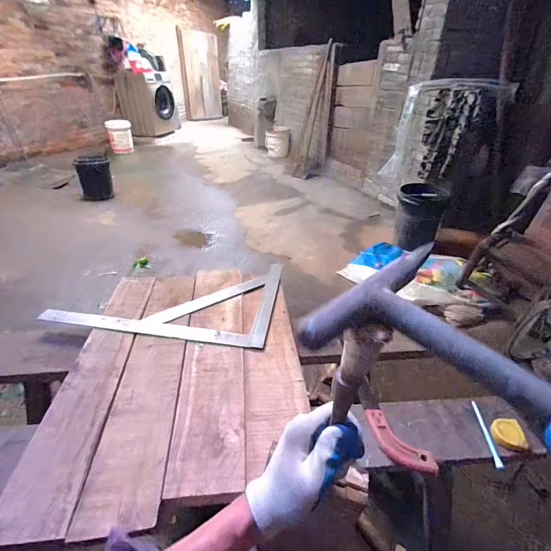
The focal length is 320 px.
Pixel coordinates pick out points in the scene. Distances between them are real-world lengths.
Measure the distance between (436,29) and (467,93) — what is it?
527 millimetres

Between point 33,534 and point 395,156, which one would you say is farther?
point 395,156

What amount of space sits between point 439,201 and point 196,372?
1.862 meters

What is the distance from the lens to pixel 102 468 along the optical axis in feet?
1.802

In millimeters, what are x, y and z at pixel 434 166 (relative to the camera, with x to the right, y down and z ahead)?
(1103, -758, 2246)

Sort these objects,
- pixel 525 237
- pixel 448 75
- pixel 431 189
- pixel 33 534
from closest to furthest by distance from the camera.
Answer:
pixel 33 534, pixel 525 237, pixel 431 189, pixel 448 75

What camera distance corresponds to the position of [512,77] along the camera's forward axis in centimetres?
209.2

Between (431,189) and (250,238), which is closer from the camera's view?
(431,189)

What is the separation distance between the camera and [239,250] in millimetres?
2252

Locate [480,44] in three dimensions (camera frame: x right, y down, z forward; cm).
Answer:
(132.6, -150.0, 209.3)

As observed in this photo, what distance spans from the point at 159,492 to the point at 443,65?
9.184 feet

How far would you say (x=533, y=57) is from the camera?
2003mm

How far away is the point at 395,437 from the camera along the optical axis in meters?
0.623

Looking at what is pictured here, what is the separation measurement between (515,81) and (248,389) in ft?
8.411

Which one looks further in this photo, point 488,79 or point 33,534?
point 488,79

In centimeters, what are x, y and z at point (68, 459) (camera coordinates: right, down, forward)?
(-35.8, 31.8, 55.9)

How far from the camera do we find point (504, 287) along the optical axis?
5.698 ft

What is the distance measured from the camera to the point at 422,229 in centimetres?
207.0

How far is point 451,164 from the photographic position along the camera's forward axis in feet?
7.237

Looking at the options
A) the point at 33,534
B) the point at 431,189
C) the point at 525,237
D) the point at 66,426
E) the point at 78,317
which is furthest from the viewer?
the point at 431,189

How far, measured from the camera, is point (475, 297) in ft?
5.355

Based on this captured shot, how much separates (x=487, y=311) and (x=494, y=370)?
172.9 cm

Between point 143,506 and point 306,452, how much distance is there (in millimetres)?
360
